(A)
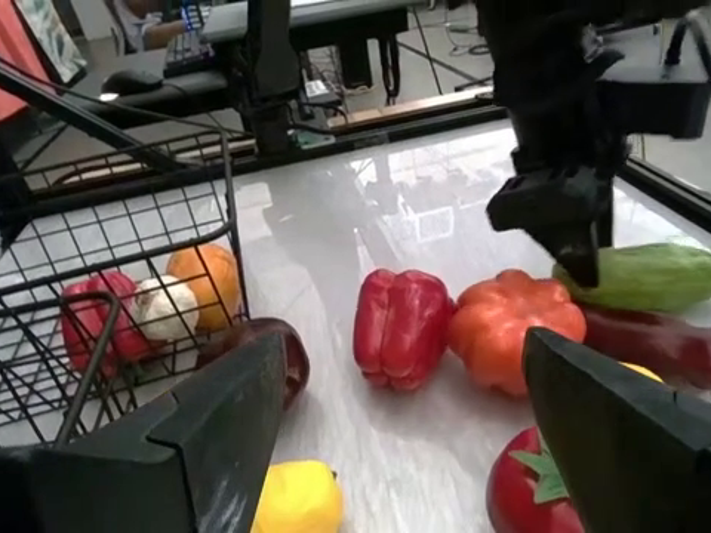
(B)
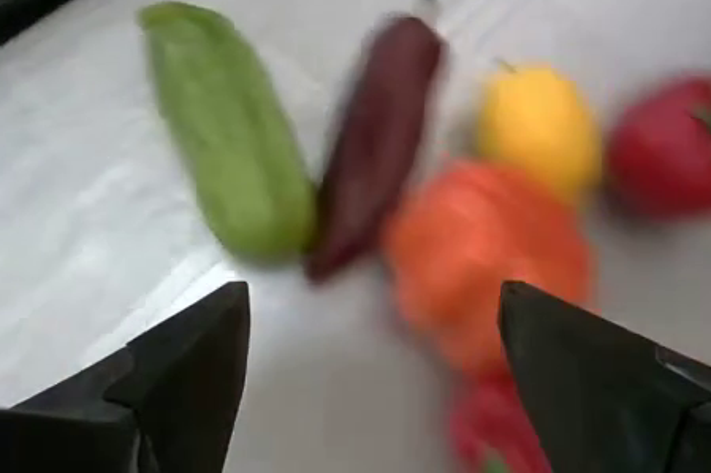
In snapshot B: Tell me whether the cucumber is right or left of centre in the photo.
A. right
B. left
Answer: B. left
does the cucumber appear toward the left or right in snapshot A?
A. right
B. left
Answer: A. right
